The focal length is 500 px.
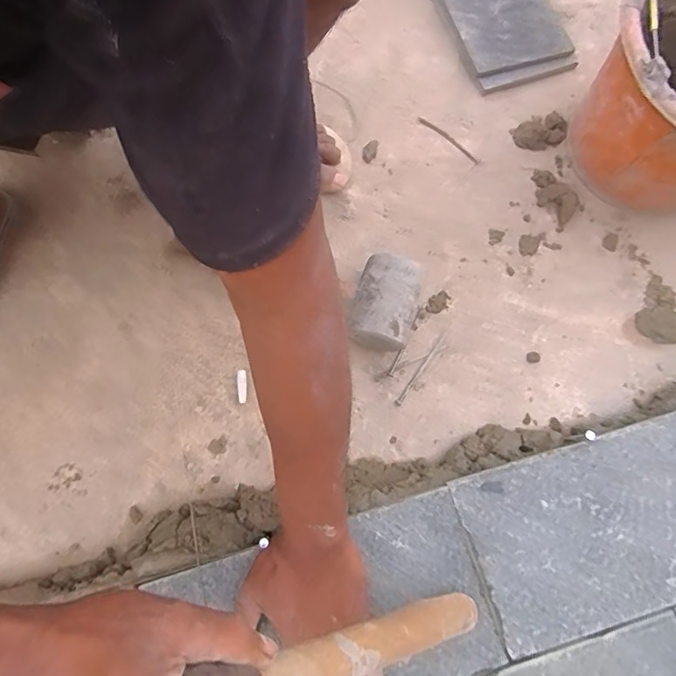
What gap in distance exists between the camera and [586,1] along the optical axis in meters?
0.751

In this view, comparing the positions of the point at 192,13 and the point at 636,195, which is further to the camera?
the point at 636,195

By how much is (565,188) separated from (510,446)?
0.351 metres

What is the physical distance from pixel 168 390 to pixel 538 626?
0.426m

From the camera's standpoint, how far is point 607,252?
66.0 centimetres

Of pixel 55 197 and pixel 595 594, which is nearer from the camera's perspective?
pixel 595 594

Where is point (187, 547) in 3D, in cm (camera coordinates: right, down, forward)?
(-14.4, 19.6, 48.6)

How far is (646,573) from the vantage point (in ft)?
1.671

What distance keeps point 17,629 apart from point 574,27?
939mm

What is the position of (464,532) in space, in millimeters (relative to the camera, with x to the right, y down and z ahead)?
(117, 179, 503)

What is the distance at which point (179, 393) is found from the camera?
0.568 m

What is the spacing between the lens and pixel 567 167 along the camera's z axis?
26.90 inches

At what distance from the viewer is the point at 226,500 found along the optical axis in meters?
0.539

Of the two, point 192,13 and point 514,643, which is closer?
point 192,13

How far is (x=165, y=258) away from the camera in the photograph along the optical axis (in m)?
0.601

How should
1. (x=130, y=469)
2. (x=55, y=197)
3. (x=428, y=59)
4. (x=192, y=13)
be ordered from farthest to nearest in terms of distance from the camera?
(x=428, y=59) → (x=55, y=197) → (x=130, y=469) → (x=192, y=13)

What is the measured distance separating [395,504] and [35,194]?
0.571 m

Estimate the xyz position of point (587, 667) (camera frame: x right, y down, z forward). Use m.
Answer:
(0.215, 0.283, 0.490)

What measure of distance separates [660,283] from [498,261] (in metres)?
0.198

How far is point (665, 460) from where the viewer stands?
53.2 cm

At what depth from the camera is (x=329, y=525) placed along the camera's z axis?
1.397ft

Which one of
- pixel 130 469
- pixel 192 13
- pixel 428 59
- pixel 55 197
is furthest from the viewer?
pixel 428 59

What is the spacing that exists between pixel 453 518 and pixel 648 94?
1.483 feet
